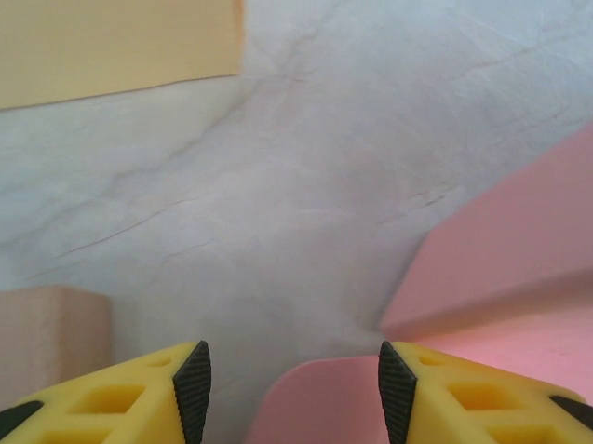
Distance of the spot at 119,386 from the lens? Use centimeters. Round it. About 7 centimeters
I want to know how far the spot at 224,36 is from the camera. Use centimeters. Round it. About 12 centimeters
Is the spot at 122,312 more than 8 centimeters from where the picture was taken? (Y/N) Y
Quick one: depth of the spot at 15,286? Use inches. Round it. About 4 inches
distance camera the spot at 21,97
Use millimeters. About 116 millimeters
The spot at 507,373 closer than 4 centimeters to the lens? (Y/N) N
